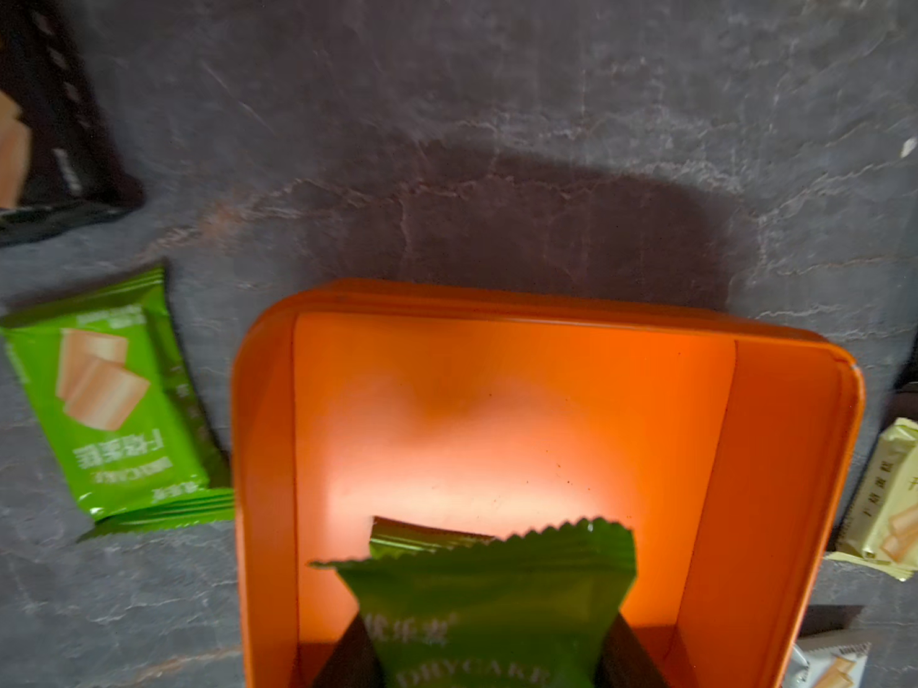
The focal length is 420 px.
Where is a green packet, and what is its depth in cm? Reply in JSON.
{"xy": [92, 347], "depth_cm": 13.5}
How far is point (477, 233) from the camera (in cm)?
15.7
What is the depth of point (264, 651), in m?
0.131
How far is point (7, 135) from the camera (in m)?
0.117
